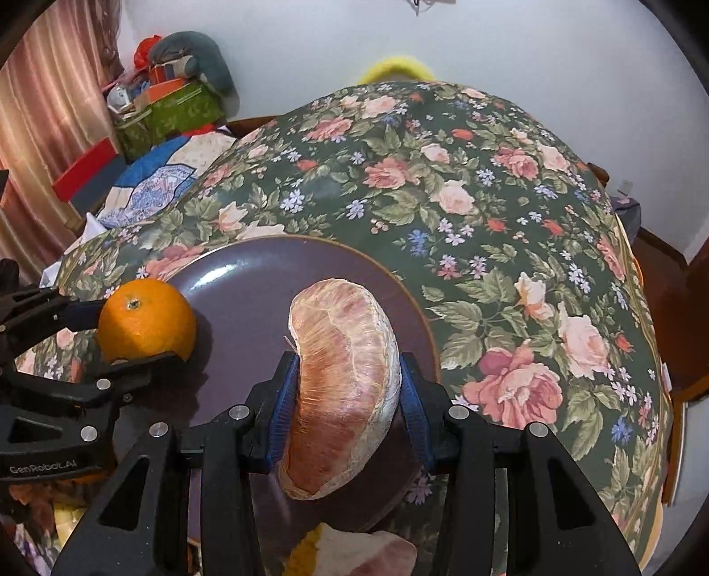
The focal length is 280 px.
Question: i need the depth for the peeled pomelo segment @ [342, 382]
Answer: about 9.9 cm

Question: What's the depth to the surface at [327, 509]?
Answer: about 8.7 cm

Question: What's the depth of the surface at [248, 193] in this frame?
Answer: about 24.7 cm

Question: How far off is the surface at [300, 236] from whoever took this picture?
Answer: about 18.7 cm

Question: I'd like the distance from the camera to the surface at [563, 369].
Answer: about 12.8 cm

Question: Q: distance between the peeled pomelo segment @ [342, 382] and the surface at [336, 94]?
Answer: about 45.2 cm

